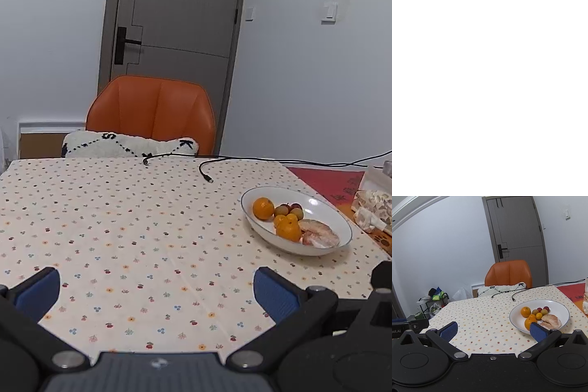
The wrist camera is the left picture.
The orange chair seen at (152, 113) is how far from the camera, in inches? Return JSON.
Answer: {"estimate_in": 44.2}
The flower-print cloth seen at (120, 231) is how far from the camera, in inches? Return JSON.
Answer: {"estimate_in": 17.2}
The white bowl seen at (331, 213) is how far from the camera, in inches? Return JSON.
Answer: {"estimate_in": 21.4}
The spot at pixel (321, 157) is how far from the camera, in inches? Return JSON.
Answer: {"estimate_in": 51.5}
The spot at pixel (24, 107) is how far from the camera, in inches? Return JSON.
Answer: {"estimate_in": 61.7}
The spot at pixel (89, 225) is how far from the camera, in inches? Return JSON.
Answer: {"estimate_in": 17.2}
